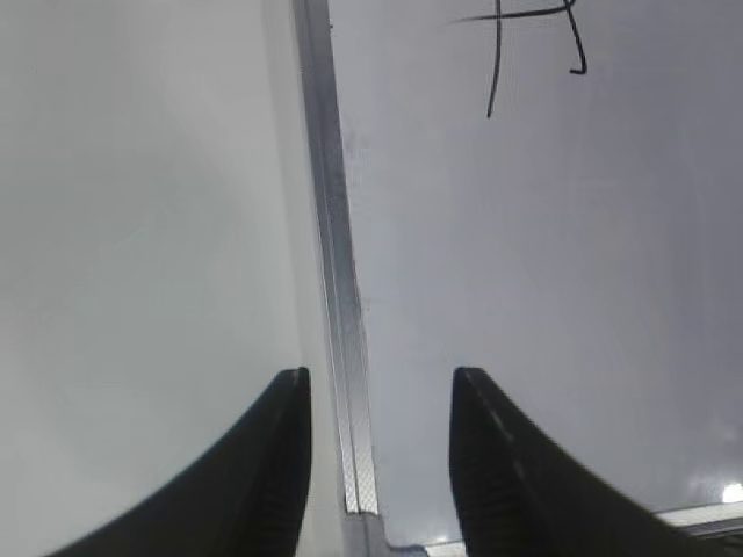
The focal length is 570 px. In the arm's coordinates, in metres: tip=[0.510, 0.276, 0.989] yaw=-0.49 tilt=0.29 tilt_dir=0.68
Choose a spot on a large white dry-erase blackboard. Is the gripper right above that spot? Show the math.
Large white dry-erase blackboard: pixel (548, 243)
Where the gripper would land: (336, 286)
Offset right in the image ≈ 0.121 m
Offset up in the image ≈ 0.024 m
Image right, in the arm's axes = (cos(yaw), sin(yaw)) = (cos(-0.49), sin(-0.49)) = (0.882, -0.471)
Image up, in the arm's axes = (-sin(yaw), cos(yaw)) = (0.471, 0.882)
Move = offset right · image right + offset up · image up = 0.121 · (0.882, -0.471) + 0.024 · (0.471, 0.882) = (0.118, -0.036) m
Goal = tip + move = (0.510, 0.276) + (0.118, -0.036) = (0.628, 0.240) m
Distance to move = √(0.118² + (-0.036)²) = 0.123 m
Lined up (within 0.02 m)? 0.123 ≥ 0.02, so no
